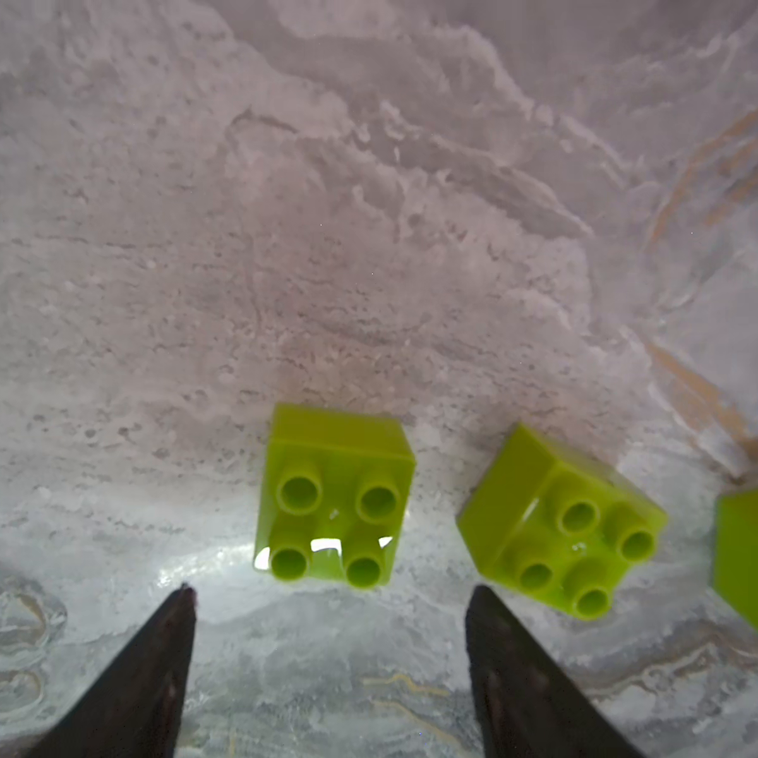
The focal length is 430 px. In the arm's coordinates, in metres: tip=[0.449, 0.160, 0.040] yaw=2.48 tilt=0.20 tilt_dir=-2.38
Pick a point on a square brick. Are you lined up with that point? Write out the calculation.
Square brick: at (334, 494)
Spot straight below the gripper: (324, 541)
Error right in the image ≈ 0.001 m
Error up in the image ≈ 0.026 m
Image right, in the arm's axes = (cos(yaw), sin(yaw)) = (cos(2.48), sin(2.48)) = (-0.789, 0.614)
Image up, in the arm's axes = (-sin(yaw), cos(yaw)) = (-0.614, -0.789)
Move = error right * image right + error up * image up = 0.001 * (-0.789, 0.614) + 0.026 * (-0.614, -0.789) = (-0.017, -0.020) m
New position = tip + move = (0.449, 0.160) + (-0.017, -0.020) = (0.432, 0.140) m
Length of the move = sqrt((-0.017)^2 + (-0.020)^2) = 0.026 m
Lined up (within 0.02 m)? 0.026 >= 0.02, so no
